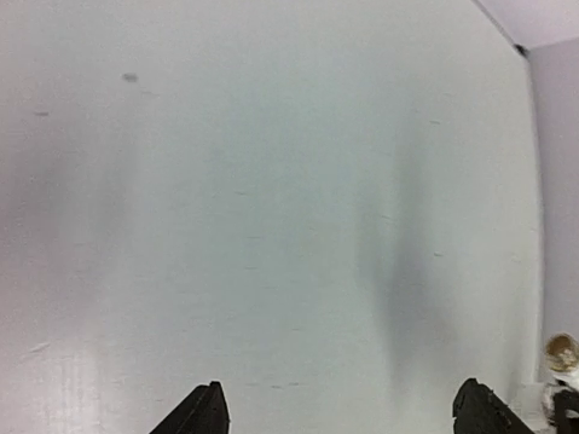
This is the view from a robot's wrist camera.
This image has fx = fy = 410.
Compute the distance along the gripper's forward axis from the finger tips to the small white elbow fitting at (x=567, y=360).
3 in ahead.
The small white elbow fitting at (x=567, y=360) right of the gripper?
Yes
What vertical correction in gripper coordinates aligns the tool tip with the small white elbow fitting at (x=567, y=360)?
Go 4 in down.
